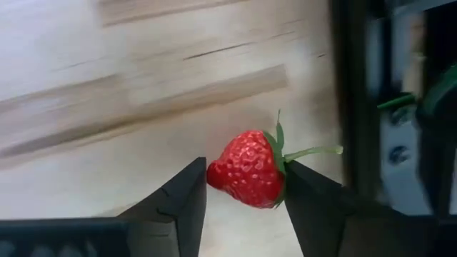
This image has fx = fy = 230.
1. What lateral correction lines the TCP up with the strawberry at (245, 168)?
0.3 centimeters left.
